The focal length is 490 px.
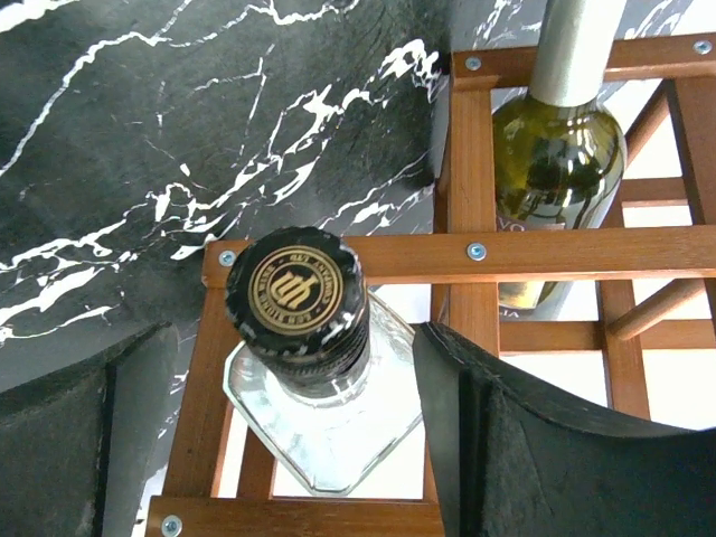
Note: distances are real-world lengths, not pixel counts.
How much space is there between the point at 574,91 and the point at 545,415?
6.96 inches

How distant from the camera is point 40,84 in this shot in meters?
0.116

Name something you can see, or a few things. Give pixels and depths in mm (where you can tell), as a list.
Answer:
- wine rack (608, 252): 198 mm
- clear bottle (328, 436)

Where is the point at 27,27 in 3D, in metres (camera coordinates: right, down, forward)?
(-0.076, -0.055, 0.105)

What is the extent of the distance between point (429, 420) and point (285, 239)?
0.067m

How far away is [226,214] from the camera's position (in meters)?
0.207

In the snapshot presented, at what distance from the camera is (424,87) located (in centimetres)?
25.4

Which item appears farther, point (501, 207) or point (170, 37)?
point (501, 207)

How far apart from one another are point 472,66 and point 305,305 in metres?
0.198

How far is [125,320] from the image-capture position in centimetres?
20.7

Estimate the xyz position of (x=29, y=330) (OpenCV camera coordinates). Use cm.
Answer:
(-12.1, 2.3, 16.8)

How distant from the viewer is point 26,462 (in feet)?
0.219

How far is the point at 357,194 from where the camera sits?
282 mm

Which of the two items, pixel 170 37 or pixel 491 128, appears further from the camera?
pixel 491 128

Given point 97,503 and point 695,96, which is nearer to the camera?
point 97,503

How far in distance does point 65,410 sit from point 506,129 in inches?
8.70

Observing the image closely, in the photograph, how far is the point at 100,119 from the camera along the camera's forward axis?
0.439ft

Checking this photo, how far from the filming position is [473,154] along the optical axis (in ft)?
0.761
